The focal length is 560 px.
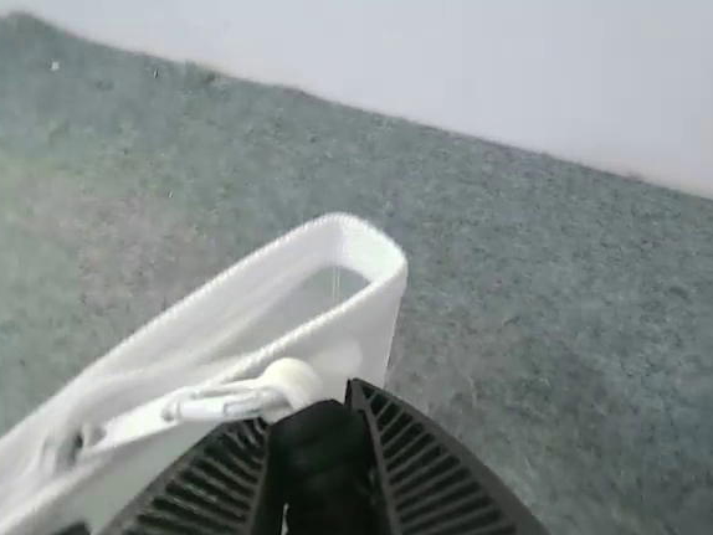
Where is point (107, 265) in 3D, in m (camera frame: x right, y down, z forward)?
(-0.207, -0.002, 0.474)

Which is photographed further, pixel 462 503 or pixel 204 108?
pixel 204 108

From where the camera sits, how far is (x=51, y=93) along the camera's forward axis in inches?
25.82

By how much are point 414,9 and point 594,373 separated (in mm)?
341

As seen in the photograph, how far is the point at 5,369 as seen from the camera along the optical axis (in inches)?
16.17

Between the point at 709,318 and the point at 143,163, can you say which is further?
the point at 143,163

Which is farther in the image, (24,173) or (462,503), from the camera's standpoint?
(24,173)

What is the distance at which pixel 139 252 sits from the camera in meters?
0.482

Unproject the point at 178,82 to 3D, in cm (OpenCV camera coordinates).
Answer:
(-20.2, -21.0, 64.9)

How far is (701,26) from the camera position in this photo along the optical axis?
40.0cm

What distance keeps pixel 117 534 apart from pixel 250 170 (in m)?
0.493

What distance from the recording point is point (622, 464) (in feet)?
1.103

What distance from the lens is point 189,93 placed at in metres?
0.637

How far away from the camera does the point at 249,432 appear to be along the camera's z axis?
0.362 ft

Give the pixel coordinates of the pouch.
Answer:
(282, 307)

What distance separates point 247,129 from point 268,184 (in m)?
0.094

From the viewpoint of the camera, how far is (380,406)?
0.123 metres

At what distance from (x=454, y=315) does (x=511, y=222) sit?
0.375ft
